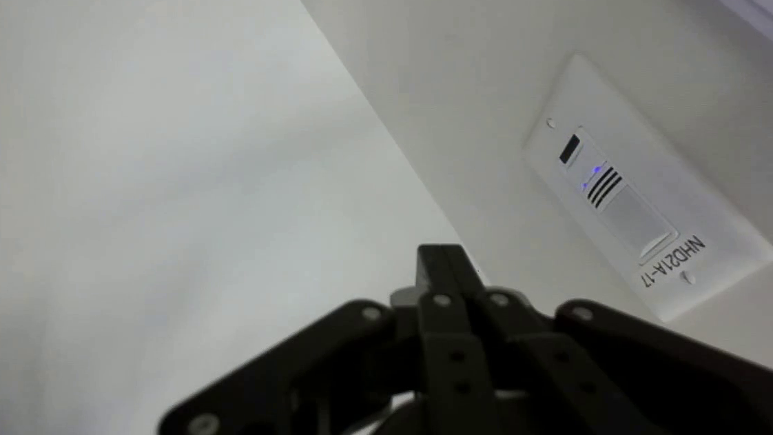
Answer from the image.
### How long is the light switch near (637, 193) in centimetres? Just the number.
11.5

